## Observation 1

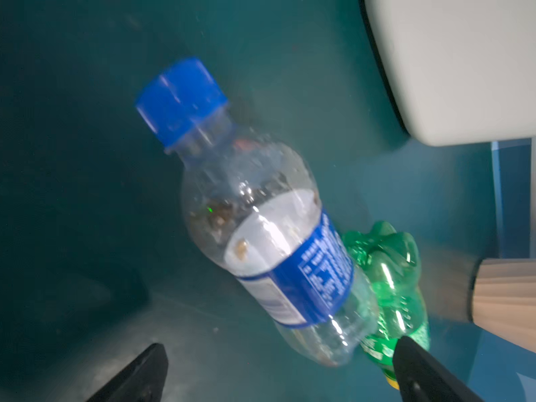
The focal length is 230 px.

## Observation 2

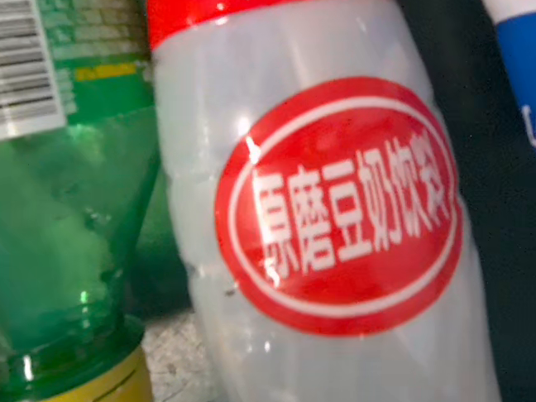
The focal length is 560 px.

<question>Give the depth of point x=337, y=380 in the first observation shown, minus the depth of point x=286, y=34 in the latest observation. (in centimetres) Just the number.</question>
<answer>11.5</answer>
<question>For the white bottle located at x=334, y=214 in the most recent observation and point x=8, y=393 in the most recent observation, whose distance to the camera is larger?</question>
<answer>point x=8, y=393 in the most recent observation</answer>
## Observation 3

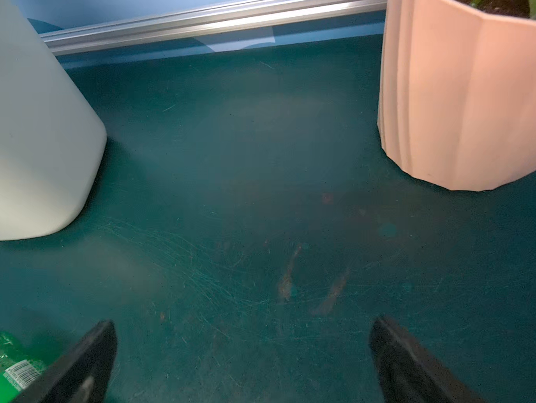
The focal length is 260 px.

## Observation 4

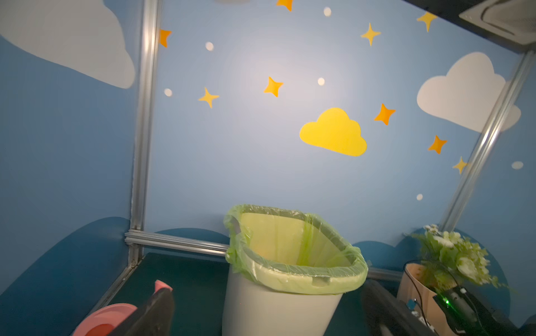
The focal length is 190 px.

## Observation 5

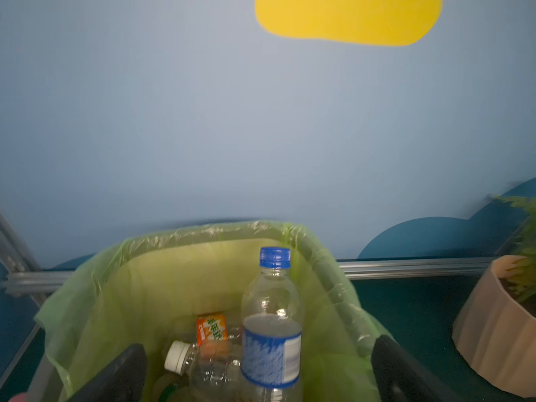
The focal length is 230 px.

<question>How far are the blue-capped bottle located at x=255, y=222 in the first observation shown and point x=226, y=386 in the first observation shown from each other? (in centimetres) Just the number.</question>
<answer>11.2</answer>
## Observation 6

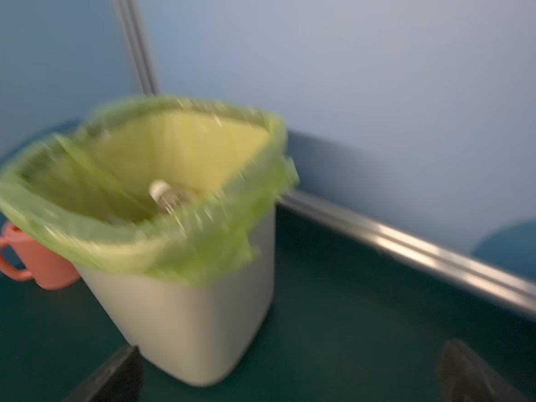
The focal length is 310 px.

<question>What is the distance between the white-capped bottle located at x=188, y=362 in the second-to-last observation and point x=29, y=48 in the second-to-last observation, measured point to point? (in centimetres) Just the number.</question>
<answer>41.8</answer>
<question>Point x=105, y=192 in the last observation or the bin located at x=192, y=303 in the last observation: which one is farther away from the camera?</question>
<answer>point x=105, y=192 in the last observation</answer>
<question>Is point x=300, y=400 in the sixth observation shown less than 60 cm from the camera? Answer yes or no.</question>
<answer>Yes</answer>
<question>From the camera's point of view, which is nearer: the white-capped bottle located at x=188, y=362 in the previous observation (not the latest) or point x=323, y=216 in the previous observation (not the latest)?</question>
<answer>white-capped bottle located at x=188, y=362 in the previous observation (not the latest)</answer>
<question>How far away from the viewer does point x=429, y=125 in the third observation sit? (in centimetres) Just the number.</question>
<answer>24.4</answer>
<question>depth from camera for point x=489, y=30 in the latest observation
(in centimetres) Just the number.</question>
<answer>33.8</answer>
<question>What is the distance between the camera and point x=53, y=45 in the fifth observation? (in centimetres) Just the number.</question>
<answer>28.5</answer>
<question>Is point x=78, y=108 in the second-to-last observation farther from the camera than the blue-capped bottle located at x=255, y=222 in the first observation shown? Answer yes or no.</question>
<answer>Yes</answer>
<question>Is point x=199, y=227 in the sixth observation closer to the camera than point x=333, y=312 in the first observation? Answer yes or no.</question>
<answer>No</answer>
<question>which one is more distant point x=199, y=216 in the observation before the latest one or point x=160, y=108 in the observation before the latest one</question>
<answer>point x=199, y=216 in the observation before the latest one</answer>
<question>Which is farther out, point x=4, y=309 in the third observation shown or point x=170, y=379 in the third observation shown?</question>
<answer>point x=4, y=309 in the third observation shown</answer>
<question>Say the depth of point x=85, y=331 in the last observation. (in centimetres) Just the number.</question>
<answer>53.4</answer>
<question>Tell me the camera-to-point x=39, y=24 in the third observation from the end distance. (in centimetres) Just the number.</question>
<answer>27.6</answer>
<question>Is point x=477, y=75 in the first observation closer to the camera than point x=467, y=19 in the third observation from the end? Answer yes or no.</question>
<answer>Yes</answer>
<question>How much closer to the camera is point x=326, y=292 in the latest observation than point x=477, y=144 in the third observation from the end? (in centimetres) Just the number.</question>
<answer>15.1</answer>
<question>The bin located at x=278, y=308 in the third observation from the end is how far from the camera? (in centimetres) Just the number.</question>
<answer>31.9</answer>
